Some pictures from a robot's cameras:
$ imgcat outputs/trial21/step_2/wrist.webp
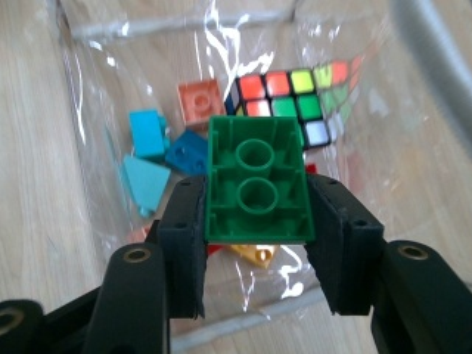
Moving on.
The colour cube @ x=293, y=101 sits 22 centimetres from the camera.
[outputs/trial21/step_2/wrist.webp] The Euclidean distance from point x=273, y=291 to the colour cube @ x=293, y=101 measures 14 centimetres.
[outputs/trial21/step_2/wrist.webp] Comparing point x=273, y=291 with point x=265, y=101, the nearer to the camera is point x=265, y=101.
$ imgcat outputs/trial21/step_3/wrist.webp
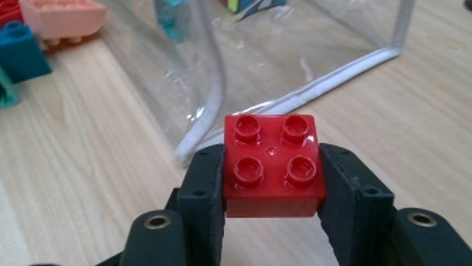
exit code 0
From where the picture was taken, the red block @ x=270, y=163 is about 10 centimetres away.
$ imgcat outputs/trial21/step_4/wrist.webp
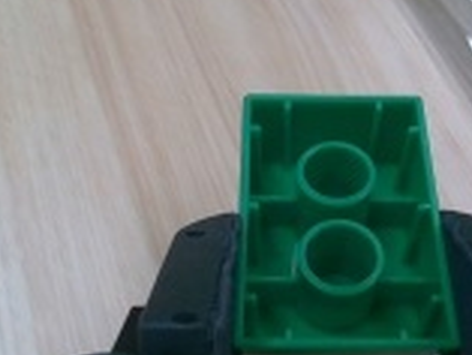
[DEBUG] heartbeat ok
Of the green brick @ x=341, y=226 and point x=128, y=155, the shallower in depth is the green brick @ x=341, y=226.
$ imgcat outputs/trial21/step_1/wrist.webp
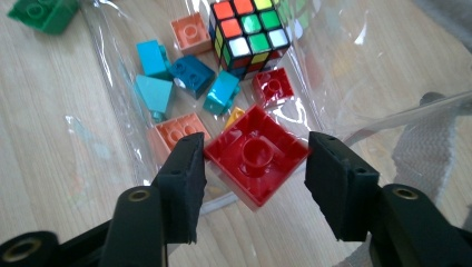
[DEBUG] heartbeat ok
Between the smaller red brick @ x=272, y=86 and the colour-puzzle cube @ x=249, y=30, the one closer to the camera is the colour-puzzle cube.
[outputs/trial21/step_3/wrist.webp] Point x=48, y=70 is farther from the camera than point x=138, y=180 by 5 centimetres.
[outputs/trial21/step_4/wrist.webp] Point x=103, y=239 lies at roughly 15 centimetres from the camera.
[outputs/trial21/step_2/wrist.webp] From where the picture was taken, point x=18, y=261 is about 21 centimetres away.
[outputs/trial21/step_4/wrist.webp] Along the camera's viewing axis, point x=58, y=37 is 19 centimetres out.
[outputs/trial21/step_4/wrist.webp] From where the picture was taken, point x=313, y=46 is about 18 centimetres away.
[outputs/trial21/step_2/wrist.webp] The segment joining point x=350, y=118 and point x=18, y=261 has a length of 28 centimetres.
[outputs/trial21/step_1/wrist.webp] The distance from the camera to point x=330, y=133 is 26 centimetres.
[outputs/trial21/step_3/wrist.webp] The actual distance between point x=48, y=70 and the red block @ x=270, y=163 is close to 19 centimetres.
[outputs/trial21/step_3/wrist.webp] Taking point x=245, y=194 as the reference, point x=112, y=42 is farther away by 15 centimetres.
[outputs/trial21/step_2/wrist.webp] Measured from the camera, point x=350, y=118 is 29 centimetres away.
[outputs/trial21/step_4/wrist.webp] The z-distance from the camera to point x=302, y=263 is 8 centimetres.
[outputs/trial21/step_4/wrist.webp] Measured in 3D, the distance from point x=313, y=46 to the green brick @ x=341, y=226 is 10 centimetres.
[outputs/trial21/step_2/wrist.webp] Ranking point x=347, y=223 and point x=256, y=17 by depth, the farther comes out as point x=256, y=17.
